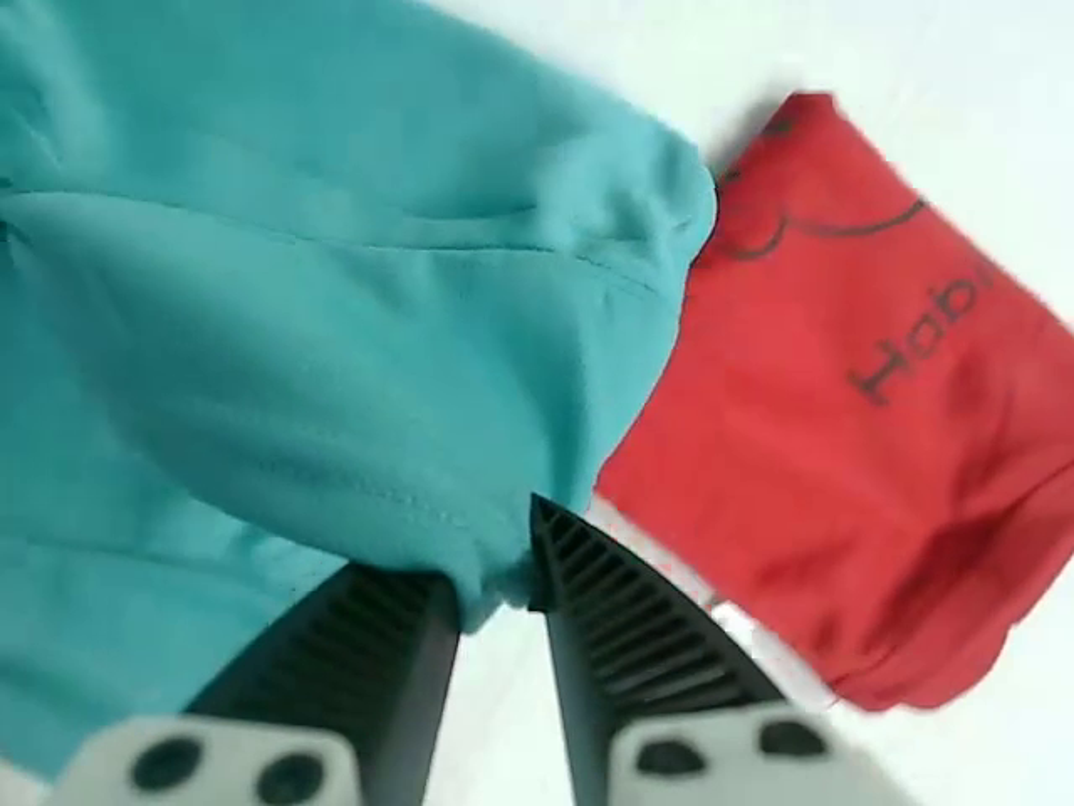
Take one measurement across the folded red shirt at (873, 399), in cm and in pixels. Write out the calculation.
Real size ≈ 13.6 cm
Opposite edges: (713, 590), (991, 260)
Size in the image = √((991 − 713)² + (590 − 260)²) = 431 px
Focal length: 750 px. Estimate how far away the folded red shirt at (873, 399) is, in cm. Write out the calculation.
Depth = focal length × real size / size in the image = 750 × 13.6 / 431 = 23.7 cm
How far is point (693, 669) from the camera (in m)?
0.09
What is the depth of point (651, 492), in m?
0.22
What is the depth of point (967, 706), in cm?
27.7
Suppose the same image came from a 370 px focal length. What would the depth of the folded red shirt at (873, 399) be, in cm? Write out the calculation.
Depth = focal length × real size / size in the image = 370 × 13.6 / 431 = 11.7 cm
